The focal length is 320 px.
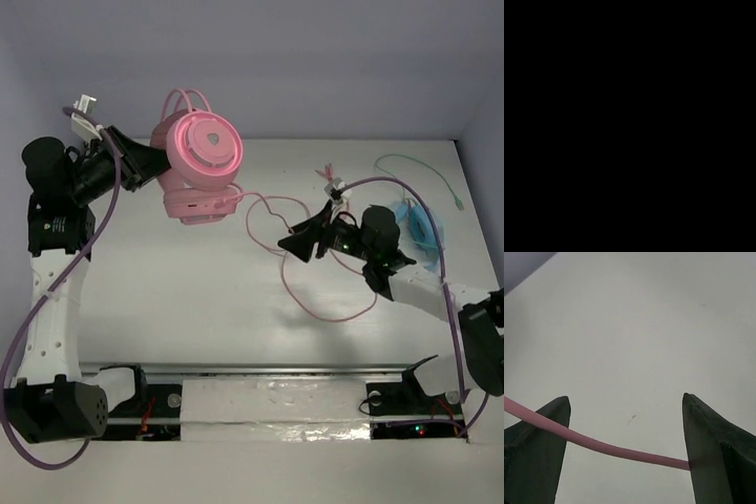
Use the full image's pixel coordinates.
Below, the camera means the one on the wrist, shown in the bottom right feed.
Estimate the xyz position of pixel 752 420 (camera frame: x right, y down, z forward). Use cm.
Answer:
(11.6, 4.1, 29.8)

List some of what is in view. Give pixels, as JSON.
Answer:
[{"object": "cable", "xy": [612, 447]}]

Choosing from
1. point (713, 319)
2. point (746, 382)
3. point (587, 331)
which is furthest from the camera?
point (587, 331)

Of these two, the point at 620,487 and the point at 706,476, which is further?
the point at 620,487

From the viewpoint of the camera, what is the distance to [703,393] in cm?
33.5

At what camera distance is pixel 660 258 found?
1.550 feet

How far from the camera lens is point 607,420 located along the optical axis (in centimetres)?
37.7

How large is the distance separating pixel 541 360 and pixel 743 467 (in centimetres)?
45.4

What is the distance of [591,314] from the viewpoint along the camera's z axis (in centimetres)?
48.6

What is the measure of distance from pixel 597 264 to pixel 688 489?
40.8cm

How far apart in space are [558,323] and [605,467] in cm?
26.4

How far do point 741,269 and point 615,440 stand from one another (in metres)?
0.26

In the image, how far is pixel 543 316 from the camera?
0.55m

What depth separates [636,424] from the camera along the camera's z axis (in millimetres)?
356

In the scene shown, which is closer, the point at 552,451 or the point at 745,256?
the point at 552,451

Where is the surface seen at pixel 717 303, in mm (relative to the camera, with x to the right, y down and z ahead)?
(108, -93, 383)

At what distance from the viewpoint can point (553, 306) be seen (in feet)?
1.78

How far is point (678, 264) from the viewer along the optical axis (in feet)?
1.47
